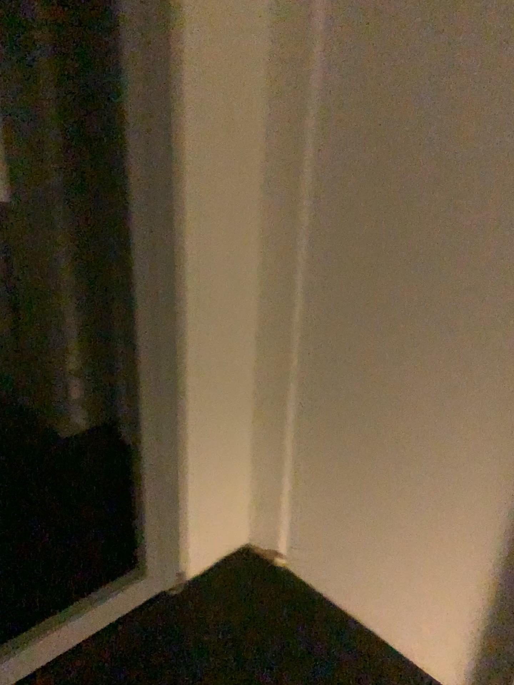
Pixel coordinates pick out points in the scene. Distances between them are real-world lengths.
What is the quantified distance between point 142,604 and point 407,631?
2.59ft

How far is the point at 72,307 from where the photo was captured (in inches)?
97.3

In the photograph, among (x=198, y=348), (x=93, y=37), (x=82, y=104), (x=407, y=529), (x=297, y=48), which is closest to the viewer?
(x=297, y=48)

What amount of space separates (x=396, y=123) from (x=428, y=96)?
0.29 ft

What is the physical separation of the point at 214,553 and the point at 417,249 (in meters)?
1.27

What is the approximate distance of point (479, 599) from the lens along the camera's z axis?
54.6 inches

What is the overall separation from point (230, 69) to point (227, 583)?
1531 mm

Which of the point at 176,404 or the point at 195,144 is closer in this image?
the point at 195,144

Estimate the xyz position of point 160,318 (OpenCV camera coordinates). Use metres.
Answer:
(-0.25, -0.04, 1.51)

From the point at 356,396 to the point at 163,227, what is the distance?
26.0 inches

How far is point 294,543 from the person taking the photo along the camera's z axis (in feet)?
6.04

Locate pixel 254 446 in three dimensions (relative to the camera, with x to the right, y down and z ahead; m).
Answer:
(-0.01, 0.36, 1.83)

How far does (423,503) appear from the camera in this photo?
1.43 metres

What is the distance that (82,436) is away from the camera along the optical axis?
2.58 metres

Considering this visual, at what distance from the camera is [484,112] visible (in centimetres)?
109

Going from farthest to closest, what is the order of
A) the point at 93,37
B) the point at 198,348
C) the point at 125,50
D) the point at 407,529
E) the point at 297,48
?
the point at 93,37 → the point at 198,348 → the point at 407,529 → the point at 297,48 → the point at 125,50

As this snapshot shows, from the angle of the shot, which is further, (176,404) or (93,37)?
(93,37)

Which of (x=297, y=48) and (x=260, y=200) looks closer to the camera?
(x=297, y=48)

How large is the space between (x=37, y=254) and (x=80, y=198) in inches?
11.4

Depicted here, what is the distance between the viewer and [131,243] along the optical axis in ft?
4.50

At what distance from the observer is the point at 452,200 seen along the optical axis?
3.89 feet

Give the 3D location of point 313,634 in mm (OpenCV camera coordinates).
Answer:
(169, 884, 1685)

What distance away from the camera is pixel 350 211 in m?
1.37
